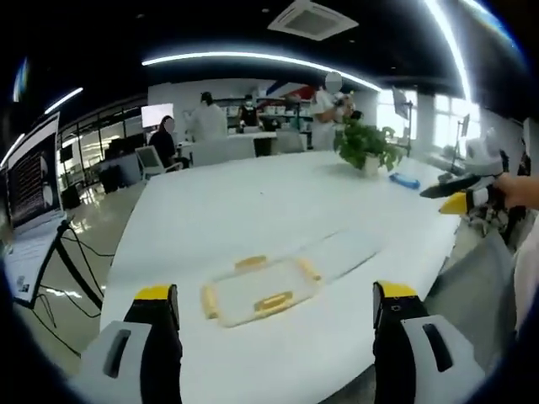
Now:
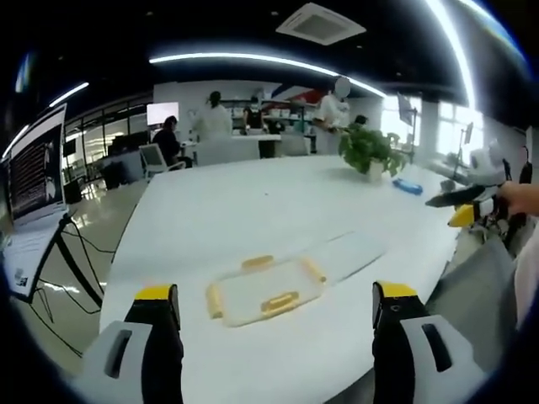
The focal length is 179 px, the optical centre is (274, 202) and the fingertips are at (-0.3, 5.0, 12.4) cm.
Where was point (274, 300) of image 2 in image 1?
[267, 301]
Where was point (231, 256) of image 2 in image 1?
[227, 255]
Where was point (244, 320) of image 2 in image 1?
[239, 320]
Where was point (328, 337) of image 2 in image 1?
[324, 336]
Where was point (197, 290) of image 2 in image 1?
[193, 292]
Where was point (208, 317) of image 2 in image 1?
[204, 318]
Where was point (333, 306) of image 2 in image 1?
[328, 305]
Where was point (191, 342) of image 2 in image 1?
[189, 342]
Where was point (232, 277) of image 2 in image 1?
[227, 278]
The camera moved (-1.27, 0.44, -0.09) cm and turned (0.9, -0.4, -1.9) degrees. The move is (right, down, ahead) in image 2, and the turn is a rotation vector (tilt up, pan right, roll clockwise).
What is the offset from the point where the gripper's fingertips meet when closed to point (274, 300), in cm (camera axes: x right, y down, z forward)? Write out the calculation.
In image 1: (267, 301)
Lens distortion: too large to triangulate
Estimated depth ~ 22.5 cm
Right of the camera ~ -0.1 cm
Down from the camera ~ 13.9 cm
From the fingertips = (right, down, depth) - fingertips = (-0.1, 13.9, 22.5) - (-0.3, 5.0, 12.4) = (0.2, 8.9, 10.1) cm
Between the fingers? no
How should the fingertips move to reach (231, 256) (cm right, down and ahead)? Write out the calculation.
In image 1: (227, 255)
Lens distortion: small
With the camera's turn undone = (227, 255) rotated by (-0.9, 0.4, 1.9) degrees = (226, 256)
Disparity in x = 226 - 231 = -5 px, too small to triangulate
Estimated depth ~ 35.3 cm
Right of the camera ~ -9.1 cm
Down from the camera ~ 11.3 cm
From the fingertips = (right, down, depth) - fingertips = (-9.1, 11.3, 35.3) - (-0.3, 5.0, 12.4) = (-8.8, 6.3, 22.9) cm
Between the fingers? no
